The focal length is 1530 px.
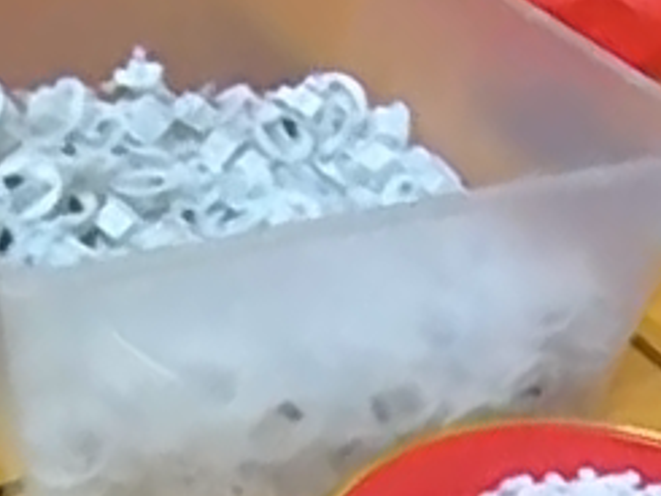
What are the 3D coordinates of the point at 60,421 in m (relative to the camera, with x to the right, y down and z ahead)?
(-0.090, 0.058, 0.517)

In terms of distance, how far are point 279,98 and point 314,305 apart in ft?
0.65

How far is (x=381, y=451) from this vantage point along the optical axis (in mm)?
588

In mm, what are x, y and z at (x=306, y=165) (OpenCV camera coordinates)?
(-12, -40, 742)

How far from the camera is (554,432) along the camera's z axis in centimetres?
59.8

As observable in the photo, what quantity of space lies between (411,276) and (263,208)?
0.394 ft

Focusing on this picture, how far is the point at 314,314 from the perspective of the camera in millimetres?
589

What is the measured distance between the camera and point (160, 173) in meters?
0.70

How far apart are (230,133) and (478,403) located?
0.20 meters

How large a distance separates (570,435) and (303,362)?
4.28 inches

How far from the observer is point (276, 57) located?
3.193 ft

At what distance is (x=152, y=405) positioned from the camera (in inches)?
22.83

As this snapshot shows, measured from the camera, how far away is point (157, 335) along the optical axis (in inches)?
22.74

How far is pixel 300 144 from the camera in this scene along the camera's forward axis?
2.450 feet

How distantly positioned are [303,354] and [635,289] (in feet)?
0.45

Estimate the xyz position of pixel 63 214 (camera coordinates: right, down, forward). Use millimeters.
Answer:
(-114, -15, 658)

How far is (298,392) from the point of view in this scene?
0.60 metres
